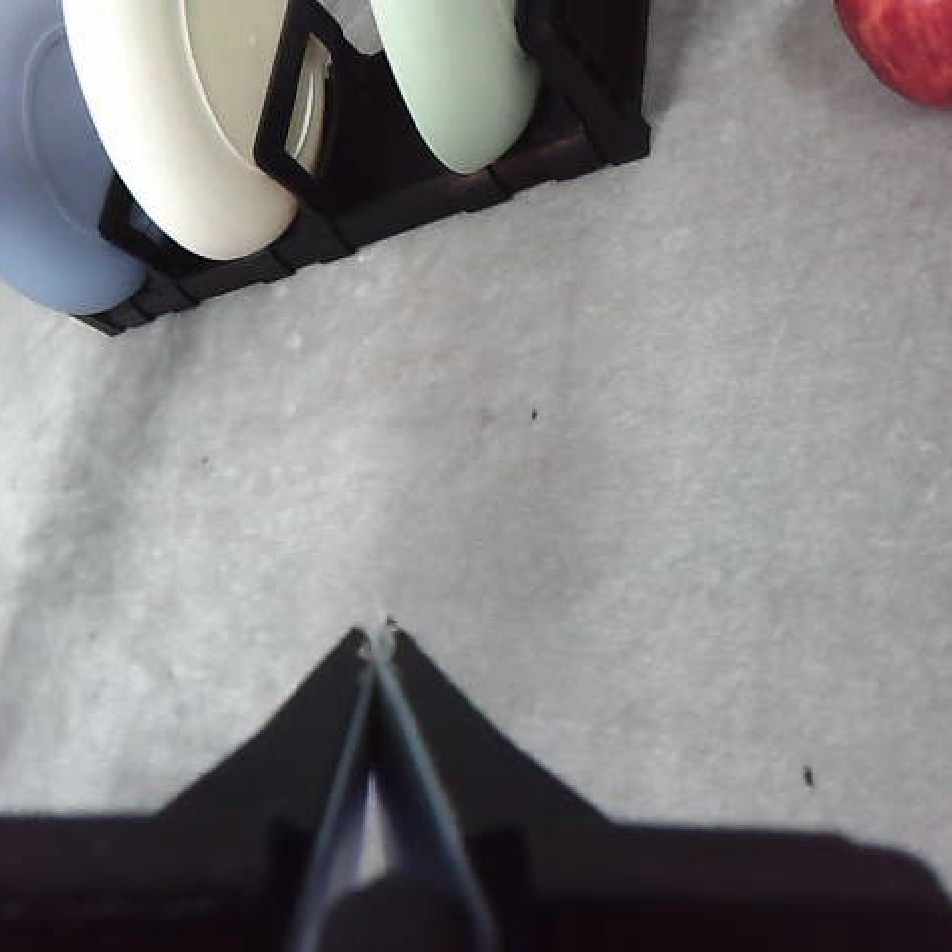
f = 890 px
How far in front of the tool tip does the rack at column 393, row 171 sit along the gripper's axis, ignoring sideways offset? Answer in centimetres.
36.4 cm
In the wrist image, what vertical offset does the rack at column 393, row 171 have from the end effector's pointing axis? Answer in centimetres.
5.1 cm up
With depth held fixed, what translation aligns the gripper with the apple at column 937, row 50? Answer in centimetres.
16.0 cm to the right and 9.3 cm up
